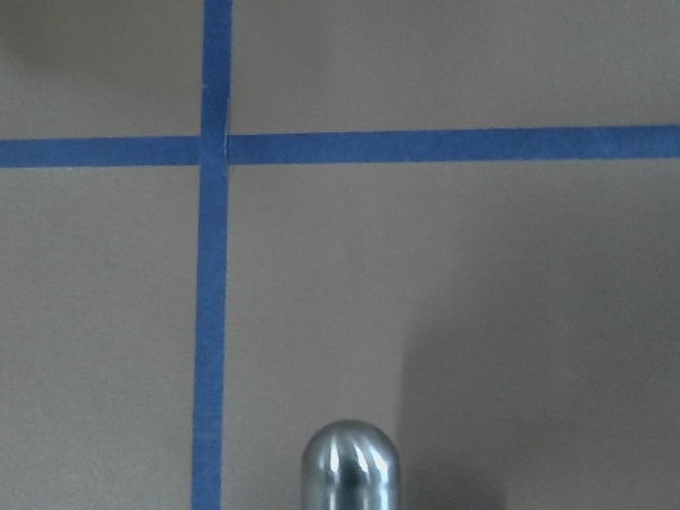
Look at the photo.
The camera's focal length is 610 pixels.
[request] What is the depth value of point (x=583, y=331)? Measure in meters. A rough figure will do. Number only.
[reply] 0.19
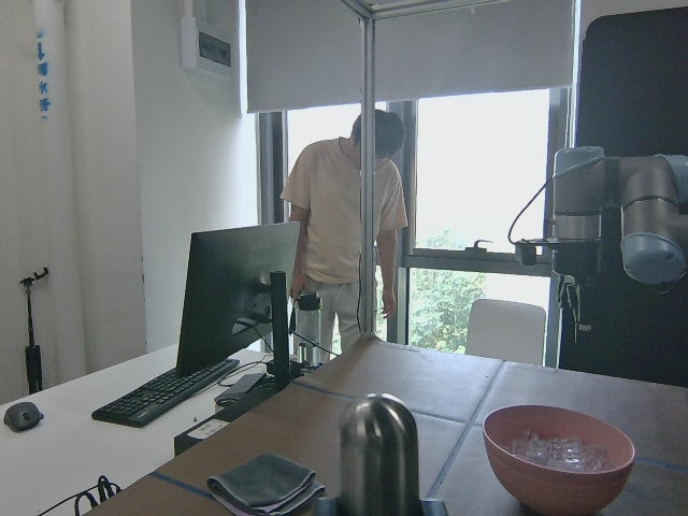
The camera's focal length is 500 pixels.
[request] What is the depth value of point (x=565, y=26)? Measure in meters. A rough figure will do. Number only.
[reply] 2.23
